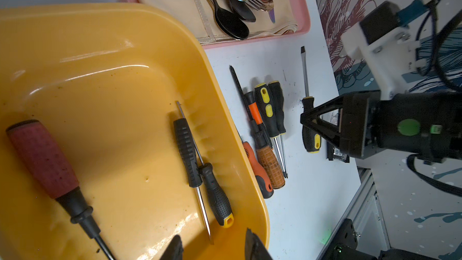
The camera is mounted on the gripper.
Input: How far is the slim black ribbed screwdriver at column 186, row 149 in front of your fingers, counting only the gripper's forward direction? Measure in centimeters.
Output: 10.3 centimeters
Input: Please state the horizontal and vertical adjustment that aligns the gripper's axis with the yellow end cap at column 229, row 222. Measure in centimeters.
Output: 1.9 centimeters right / 8.5 centimeters down
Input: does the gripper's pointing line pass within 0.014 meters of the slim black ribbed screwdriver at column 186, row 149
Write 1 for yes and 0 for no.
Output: 0
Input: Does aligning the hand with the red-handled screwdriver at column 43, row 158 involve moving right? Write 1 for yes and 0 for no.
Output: 0
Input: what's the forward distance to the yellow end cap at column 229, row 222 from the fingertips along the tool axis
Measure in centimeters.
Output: 8.3 centimeters
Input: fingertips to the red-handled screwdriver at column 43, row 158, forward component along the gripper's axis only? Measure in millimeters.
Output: 43 millimeters
